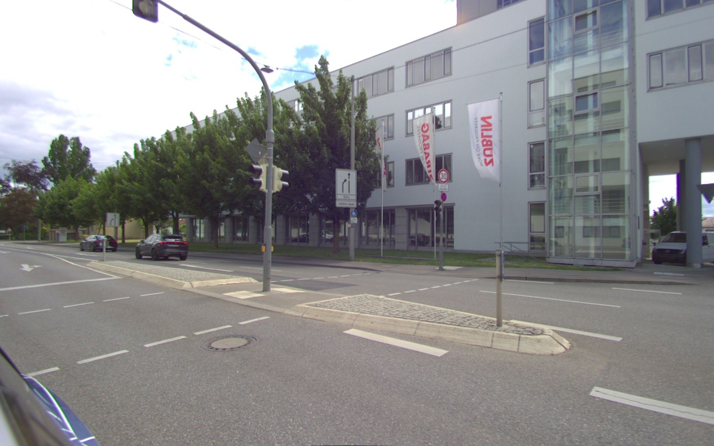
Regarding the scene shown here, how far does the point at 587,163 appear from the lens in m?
22.3

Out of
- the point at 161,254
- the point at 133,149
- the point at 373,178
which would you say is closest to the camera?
the point at 161,254

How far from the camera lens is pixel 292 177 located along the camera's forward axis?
21.3 m

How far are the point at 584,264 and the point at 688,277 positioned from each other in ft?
14.4

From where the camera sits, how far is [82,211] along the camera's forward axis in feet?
167

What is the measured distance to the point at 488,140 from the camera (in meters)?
18.1

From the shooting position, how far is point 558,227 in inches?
749

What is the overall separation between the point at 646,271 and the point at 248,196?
23.0 metres

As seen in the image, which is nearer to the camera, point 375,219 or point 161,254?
point 161,254

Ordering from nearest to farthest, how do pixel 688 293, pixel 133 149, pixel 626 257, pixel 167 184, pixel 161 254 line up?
pixel 688 293 < pixel 626 257 < pixel 161 254 < pixel 167 184 < pixel 133 149

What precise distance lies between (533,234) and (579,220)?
6396 millimetres

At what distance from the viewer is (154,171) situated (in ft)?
122

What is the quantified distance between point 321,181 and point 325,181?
42 cm

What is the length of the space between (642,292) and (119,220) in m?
48.2

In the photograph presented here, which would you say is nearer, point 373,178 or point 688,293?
point 688,293

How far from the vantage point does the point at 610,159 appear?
18.3 m

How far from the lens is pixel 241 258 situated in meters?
23.1

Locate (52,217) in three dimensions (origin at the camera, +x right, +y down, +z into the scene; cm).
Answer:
(-4724, -57, 5862)

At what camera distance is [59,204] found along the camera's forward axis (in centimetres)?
5826

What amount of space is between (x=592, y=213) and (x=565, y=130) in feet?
18.8

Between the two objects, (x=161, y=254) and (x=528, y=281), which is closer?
(x=528, y=281)

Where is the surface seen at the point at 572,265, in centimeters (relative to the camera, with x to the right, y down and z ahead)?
(932, 179, 1563)

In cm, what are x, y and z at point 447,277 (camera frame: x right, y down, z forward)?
(328, 185, 1270)
